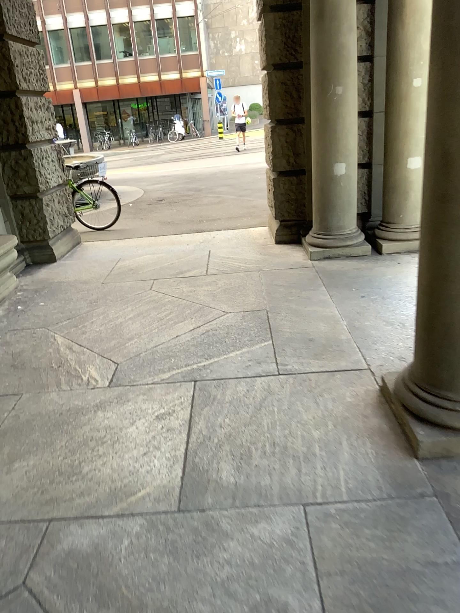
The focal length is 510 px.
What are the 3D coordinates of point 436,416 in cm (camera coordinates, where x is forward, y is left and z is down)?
(214, -87, 49)

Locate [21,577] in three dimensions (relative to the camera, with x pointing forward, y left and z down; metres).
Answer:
(1.74, 0.71, 0.95)

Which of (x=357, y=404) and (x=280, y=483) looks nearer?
(x=280, y=483)

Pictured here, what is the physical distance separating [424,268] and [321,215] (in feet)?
9.80

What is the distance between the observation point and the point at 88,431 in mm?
2523

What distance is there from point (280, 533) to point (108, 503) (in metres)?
0.71

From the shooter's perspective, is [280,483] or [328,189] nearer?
[280,483]

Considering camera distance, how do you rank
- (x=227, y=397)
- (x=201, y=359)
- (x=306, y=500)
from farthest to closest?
1. (x=201, y=359)
2. (x=227, y=397)
3. (x=306, y=500)

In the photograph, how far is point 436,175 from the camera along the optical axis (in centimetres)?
193

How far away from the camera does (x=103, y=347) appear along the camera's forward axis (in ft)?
11.3

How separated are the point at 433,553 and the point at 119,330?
2.54 metres

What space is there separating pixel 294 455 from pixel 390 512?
48cm

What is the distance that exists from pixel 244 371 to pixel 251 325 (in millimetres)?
626

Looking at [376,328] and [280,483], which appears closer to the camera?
[280,483]

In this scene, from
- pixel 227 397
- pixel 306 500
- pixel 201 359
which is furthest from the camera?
pixel 201 359

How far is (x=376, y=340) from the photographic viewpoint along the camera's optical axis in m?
3.17

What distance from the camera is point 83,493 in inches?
83.2

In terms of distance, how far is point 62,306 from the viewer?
14.0 ft

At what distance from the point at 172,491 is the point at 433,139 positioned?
171 centimetres

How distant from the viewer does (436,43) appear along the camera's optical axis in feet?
5.99

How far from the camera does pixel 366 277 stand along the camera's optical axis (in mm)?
4258

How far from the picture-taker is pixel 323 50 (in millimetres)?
4469

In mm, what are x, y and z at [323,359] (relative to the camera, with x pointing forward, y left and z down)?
(3014, -559, 351)
